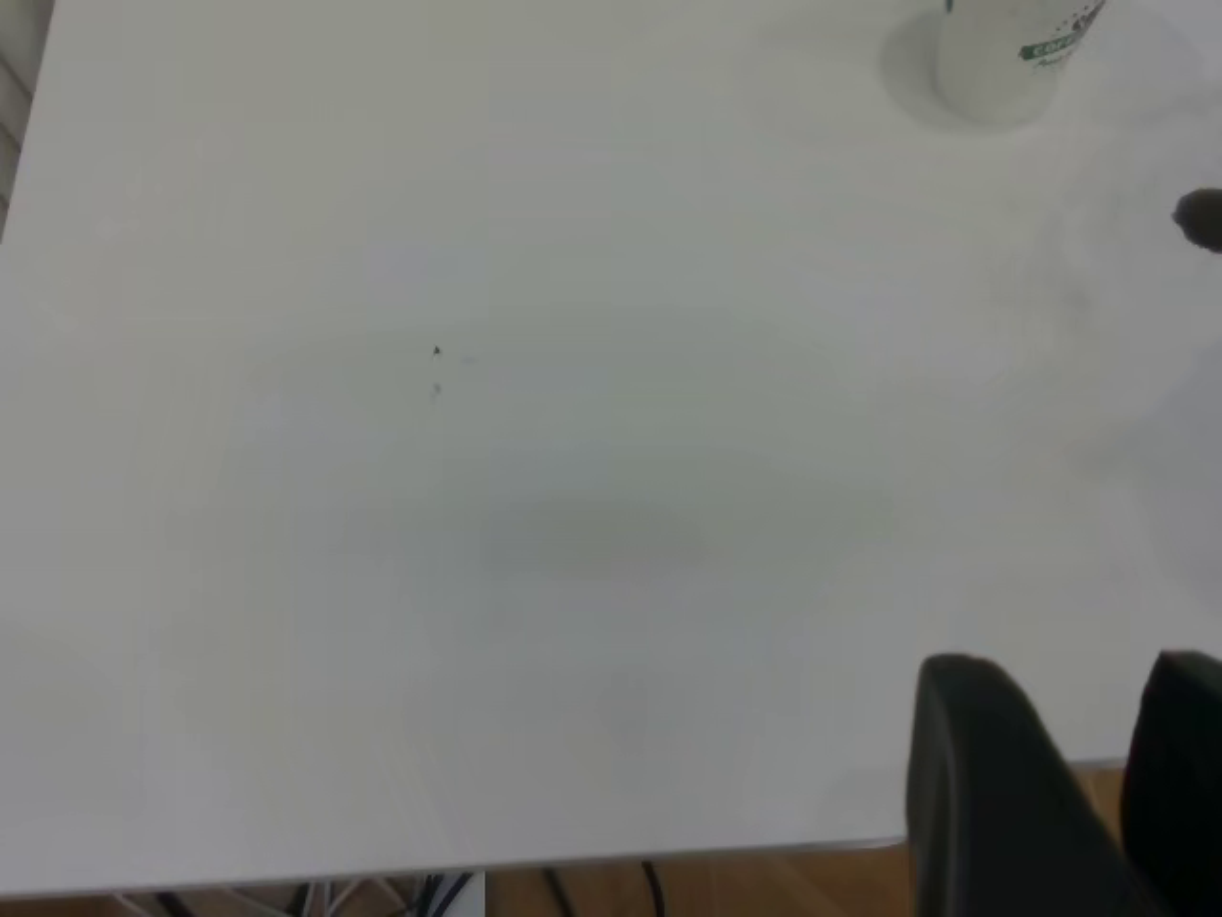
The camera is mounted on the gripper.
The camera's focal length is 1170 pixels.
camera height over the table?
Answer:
The lens's height over the table is 48.3 centimetres.
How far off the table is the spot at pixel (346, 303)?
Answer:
The spot at pixel (346, 303) is 0.0 centimetres above the table.
